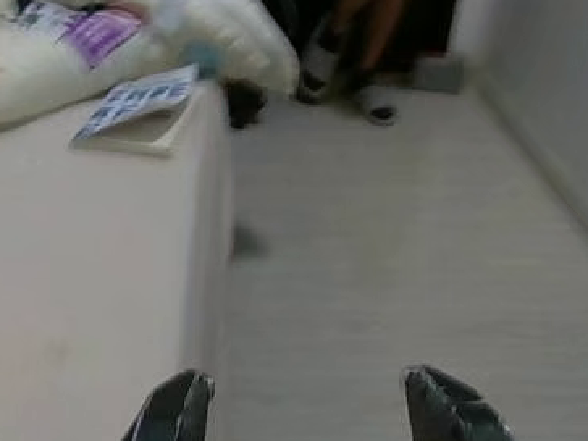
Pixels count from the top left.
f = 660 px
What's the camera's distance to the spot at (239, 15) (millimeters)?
The spot at (239, 15) sits about 1046 millimeters away.

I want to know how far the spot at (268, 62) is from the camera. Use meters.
About 1.101 meters.

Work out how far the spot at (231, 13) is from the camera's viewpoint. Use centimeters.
About 103.5 centimeters from the camera.

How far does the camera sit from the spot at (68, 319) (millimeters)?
I'd say 625 millimeters.

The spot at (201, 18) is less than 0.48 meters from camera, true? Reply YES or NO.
NO

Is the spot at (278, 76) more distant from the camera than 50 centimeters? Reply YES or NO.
YES

